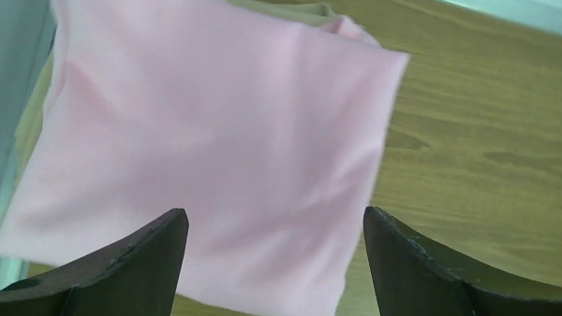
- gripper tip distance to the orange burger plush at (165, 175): not in the image
- folded light pink t-shirt (x, y): (210, 133)
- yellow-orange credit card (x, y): can't see any yellow-orange credit card
